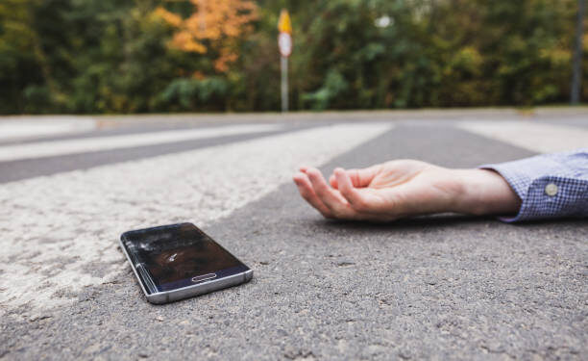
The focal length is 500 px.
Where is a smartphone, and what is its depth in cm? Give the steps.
Position in the image: (180, 262)
Edge pixels: (123, 250), (252, 276)
Size in pixels = sqrt((252 - 123)^2 + (276 - 250)^2) = 132 px
Actual size: about 8.6 cm
Distance = focal length * actual size / size in pixels = 500 * 8.6 / 132 = 32.6 cm
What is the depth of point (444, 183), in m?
0.416
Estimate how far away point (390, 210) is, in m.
0.402
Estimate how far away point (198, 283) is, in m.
0.304
